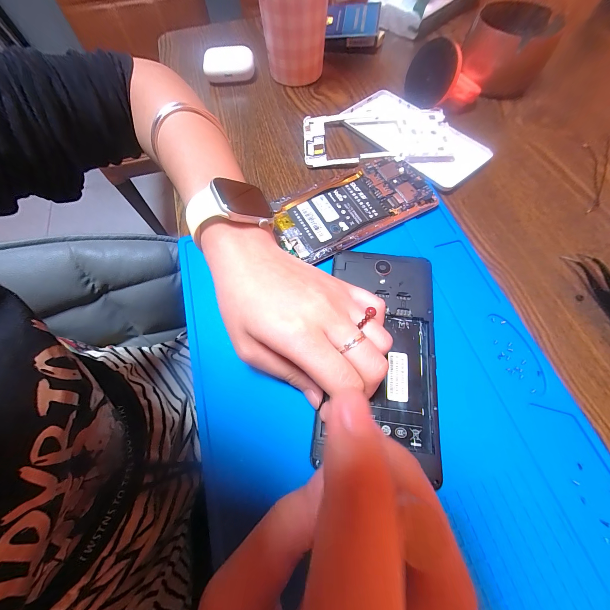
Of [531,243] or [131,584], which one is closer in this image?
[531,243]

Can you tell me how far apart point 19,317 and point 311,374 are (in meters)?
0.189

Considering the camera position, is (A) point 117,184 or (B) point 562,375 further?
(A) point 117,184

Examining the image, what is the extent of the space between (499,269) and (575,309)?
2.25 inches

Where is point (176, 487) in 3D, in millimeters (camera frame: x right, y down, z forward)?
(-156, 220, 316)

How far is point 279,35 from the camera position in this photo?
10.87 inches

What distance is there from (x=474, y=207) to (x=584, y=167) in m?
0.123

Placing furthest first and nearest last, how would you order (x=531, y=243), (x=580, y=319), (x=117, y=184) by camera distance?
1. (x=117, y=184)
2. (x=531, y=243)
3. (x=580, y=319)

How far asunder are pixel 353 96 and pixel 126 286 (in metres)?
0.438

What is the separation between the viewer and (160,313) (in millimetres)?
497

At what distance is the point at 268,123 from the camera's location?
287mm

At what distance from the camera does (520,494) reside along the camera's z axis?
0.482 ft

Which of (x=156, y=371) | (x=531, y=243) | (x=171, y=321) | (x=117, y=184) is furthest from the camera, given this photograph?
(x=117, y=184)

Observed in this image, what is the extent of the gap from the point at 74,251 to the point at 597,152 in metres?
0.654

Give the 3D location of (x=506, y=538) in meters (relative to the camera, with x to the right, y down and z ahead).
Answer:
(0.107, 0.124, 0.139)

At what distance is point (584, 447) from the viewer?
6.10 inches

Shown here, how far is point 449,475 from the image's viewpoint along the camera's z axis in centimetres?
15.3

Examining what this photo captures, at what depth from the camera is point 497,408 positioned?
0.545ft

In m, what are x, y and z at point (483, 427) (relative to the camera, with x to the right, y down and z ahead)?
(0.111, 0.076, 0.163)

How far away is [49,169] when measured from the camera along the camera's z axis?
7.56 inches

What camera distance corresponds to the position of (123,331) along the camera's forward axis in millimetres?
495

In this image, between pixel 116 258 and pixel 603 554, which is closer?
pixel 603 554

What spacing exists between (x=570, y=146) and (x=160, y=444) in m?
0.558
